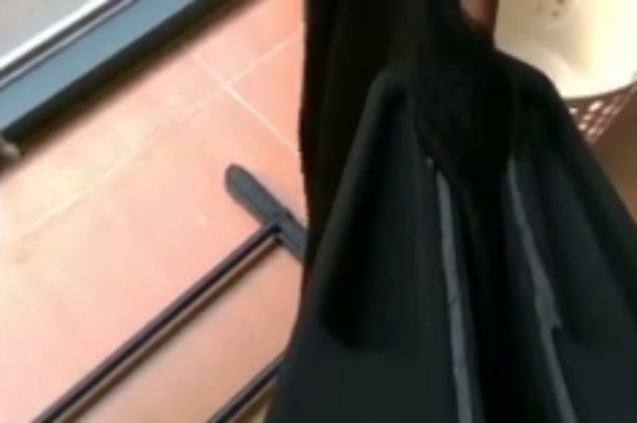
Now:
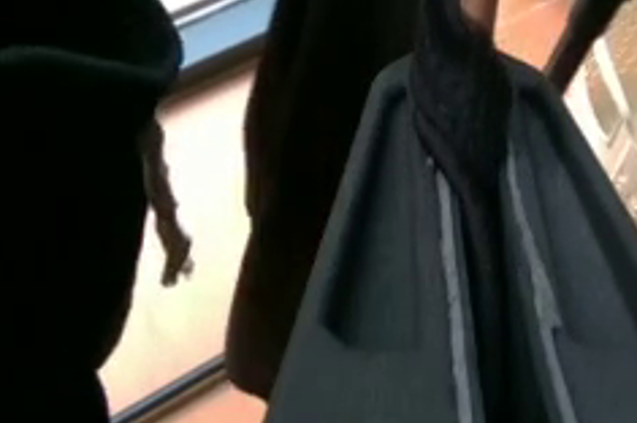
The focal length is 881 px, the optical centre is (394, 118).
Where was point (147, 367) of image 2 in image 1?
[75, 355]
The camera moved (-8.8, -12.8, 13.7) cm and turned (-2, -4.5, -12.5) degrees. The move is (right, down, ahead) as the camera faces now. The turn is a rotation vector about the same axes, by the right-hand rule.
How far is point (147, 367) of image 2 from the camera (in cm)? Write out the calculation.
Match in image 1: (75, 355)
Lens distortion: small
With the camera's turn undone = (75, 355) rotated by (2, 4.5, 12.5) degrees = (114, 252)
Shift in y = 252 - 367 = -115 px
Pixels from centre = 252 - 118 = 134 px
Depth = (focal length · move down - pixels from centre · move ahead) / shift = (881 · (-12.8) - 134 · 13.7) / (-115) = (-11276.8 - 1835.8) / (-115) = -13112.6 / (-115) = 114.0 cm
